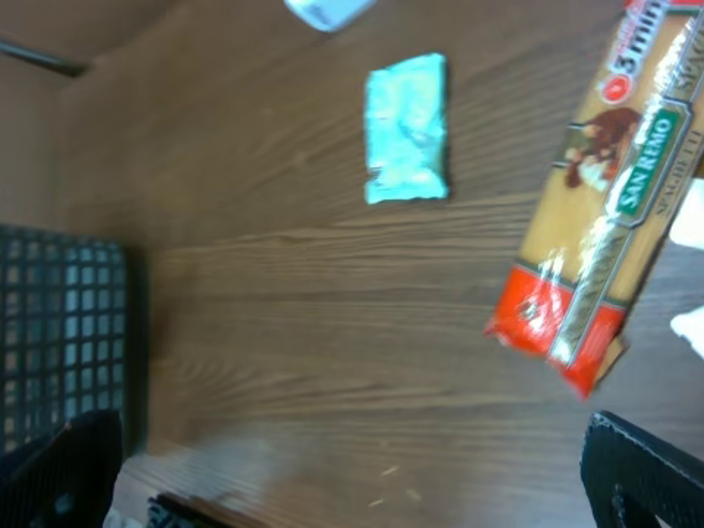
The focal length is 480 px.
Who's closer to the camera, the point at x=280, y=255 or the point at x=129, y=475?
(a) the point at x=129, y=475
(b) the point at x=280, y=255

b

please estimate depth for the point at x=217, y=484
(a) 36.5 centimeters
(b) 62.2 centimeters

b

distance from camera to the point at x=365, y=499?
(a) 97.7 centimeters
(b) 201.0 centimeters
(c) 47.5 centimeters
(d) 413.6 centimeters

c

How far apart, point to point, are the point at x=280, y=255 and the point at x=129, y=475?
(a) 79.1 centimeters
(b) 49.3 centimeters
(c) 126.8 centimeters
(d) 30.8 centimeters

b

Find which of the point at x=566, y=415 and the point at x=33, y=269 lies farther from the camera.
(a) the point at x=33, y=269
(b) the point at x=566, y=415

a

